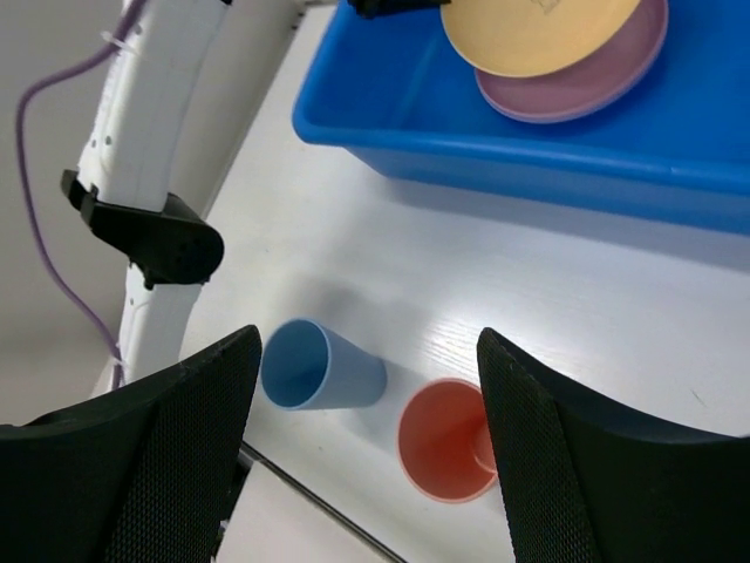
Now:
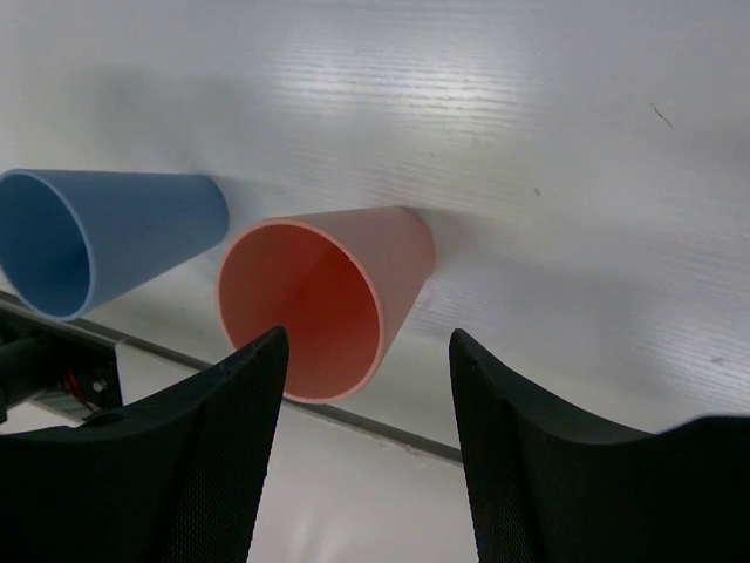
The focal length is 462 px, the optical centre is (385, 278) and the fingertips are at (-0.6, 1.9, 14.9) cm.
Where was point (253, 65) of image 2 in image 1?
[429, 301]
